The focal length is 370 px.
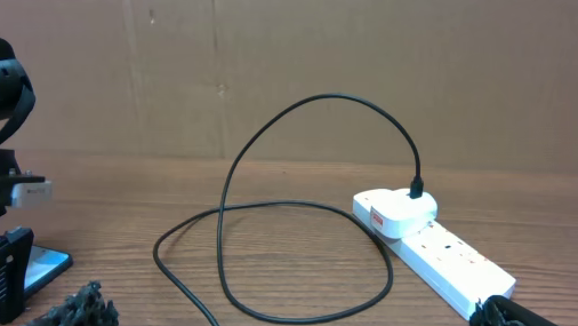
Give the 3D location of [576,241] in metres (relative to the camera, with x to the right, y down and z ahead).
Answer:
(0.340, 0.093, 0.419)

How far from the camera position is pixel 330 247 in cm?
41.7

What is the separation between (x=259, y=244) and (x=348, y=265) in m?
0.104

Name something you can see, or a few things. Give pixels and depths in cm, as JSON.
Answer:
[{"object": "red switches", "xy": [375, 215], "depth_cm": 39.9}]

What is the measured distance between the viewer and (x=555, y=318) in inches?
12.46

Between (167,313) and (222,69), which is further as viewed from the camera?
(222,69)

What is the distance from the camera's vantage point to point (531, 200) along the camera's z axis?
1.675 feet

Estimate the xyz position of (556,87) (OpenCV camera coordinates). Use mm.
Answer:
(409, -115, 552)

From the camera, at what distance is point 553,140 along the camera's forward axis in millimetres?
583

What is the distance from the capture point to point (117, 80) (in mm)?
623

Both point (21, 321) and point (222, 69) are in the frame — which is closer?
point (21, 321)

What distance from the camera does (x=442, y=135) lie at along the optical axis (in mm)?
600

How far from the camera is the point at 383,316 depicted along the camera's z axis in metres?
0.323

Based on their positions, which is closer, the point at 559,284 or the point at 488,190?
the point at 559,284

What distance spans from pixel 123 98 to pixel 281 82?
26.8 centimetres

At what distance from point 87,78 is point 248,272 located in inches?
18.02

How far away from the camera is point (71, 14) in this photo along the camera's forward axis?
591 millimetres

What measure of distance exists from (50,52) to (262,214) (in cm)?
44.9
